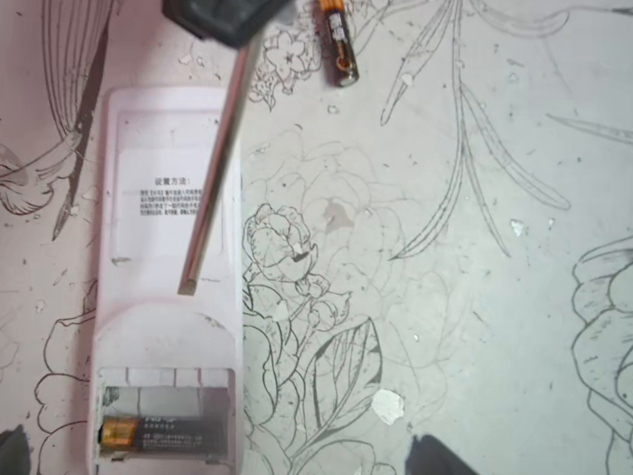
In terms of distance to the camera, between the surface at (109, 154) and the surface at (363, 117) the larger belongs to the surface at (363, 117).
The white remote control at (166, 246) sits 5.9 inches from the camera.
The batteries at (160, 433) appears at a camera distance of 5.6 inches.
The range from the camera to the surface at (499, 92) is 8.2 inches.
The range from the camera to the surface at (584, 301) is 7.8 inches.
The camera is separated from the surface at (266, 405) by 6.4 inches.
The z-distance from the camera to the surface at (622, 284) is 8.0 inches.
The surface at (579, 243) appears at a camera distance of 8.0 inches.
